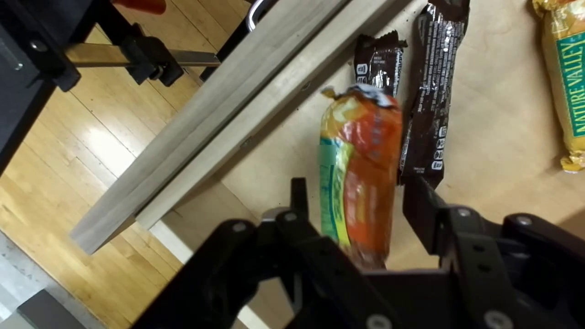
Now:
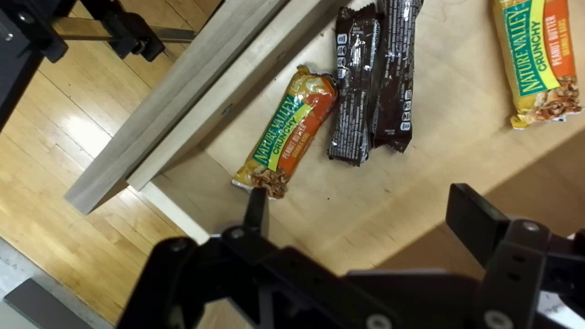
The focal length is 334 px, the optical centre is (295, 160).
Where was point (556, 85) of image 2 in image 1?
out of view
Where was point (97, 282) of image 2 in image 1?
[108, 296]
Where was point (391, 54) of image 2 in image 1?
[426, 86]
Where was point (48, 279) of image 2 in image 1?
[61, 291]
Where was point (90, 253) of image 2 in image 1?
[103, 267]
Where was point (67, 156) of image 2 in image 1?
[86, 170]
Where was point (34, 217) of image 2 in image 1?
[51, 228]
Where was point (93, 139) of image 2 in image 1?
[112, 153]
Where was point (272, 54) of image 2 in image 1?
[297, 87]
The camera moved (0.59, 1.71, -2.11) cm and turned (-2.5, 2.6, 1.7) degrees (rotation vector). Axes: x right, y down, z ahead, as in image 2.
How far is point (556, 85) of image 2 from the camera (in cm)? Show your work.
In image 1: out of view, so can't triangulate
Depth ~ 24.2 cm
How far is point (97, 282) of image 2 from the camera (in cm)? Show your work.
In image 1: (108, 296)
Lens distortion: small
Without the rotation = (108, 296) rotated by (2.5, -2.6, -1.7) degrees = (95, 288)
Parallax in y = 288 - 282 = 6 px, too small to triangulate
Depth ~ 136.0 cm
